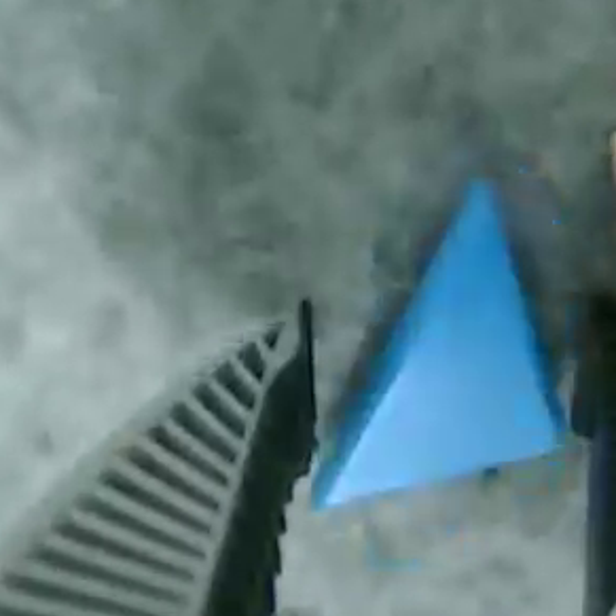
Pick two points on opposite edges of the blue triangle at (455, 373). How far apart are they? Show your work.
True size: about 2.4 cm
Opposite edges: (390, 338), (562, 431)
Apparent size = sqrt((562 - 390)^2 + (431 - 338)^2) = 196 px
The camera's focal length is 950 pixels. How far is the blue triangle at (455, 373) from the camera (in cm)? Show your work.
Distance = focal length * true size / apparent size = 950 * 2.4 / 196 = 11.6 cm
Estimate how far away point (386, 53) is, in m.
0.104
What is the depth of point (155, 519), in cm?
8.9
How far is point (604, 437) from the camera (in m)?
0.100
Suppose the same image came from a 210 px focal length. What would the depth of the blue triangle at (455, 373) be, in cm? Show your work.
Distance = focal length * true size / apparent size = 210 * 2.4 / 196 = 2.6 cm
